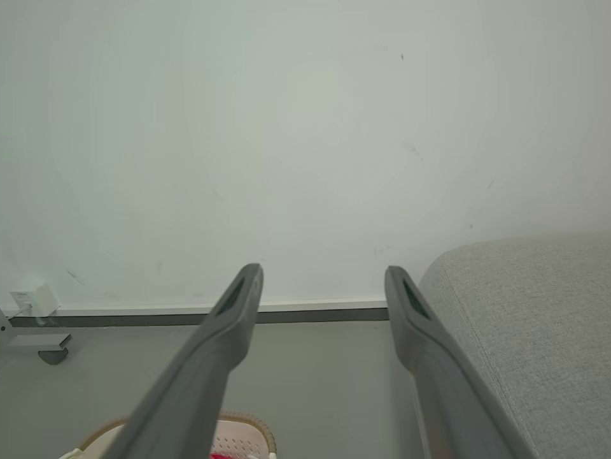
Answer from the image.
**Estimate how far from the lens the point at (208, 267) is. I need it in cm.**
80.8

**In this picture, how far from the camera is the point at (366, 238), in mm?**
712

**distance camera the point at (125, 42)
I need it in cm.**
61.7

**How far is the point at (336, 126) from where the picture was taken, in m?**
0.623

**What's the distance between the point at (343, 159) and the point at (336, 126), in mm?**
65

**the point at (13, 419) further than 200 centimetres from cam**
no

